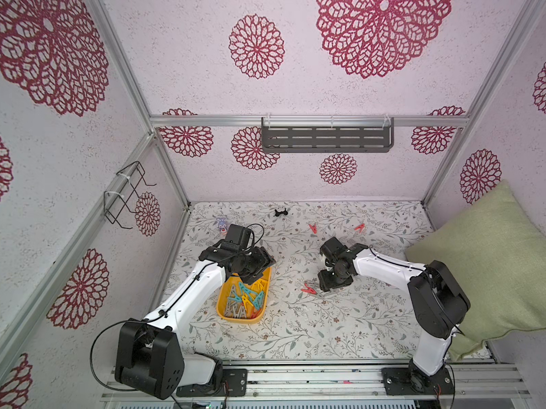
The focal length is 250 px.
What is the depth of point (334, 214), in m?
1.201
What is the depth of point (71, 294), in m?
0.643
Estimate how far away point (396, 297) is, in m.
0.932
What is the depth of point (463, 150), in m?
1.025
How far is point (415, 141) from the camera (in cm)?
105.2
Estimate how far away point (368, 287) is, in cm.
95.9
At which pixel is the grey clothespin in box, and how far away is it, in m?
(234, 308), 0.883 m
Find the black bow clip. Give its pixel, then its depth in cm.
(285, 212), 119.0 cm
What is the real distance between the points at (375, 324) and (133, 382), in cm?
70.9
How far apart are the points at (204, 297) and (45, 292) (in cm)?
34.7
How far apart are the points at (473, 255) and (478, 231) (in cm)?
7.8
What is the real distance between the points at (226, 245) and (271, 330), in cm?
37.7
